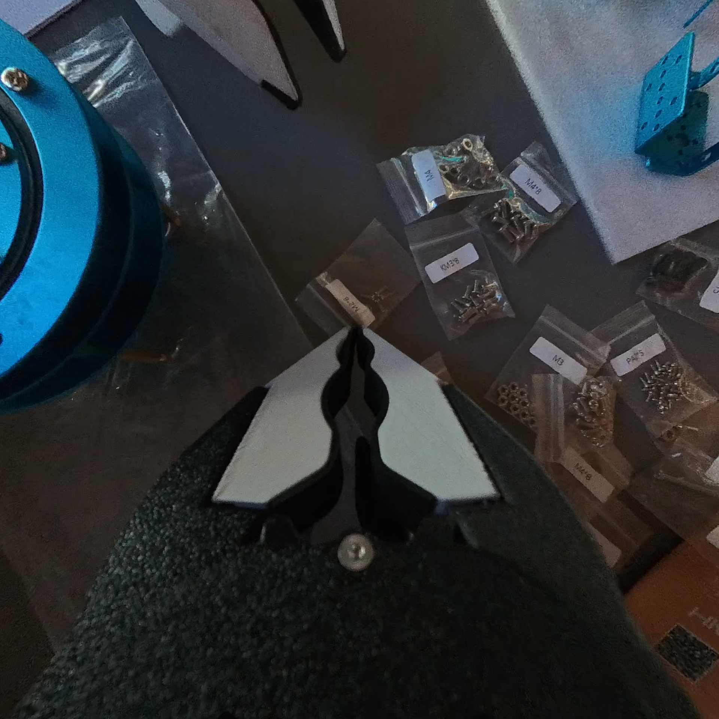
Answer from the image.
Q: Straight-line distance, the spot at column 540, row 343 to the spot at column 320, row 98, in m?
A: Somewhere around 0.176 metres.
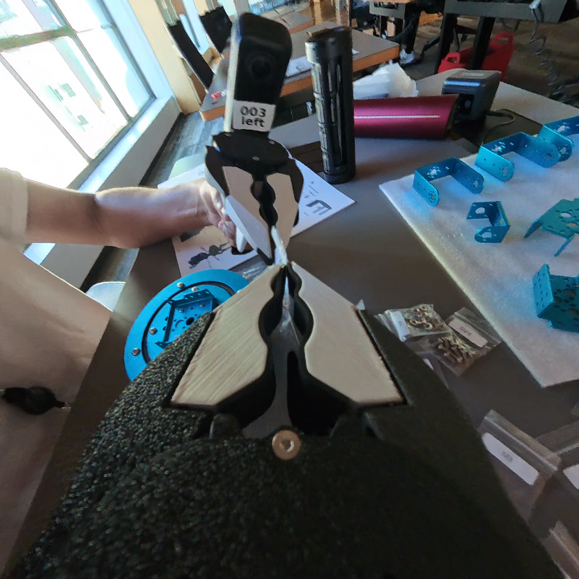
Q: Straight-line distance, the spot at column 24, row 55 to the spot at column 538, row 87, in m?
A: Somewhere around 4.091 metres.
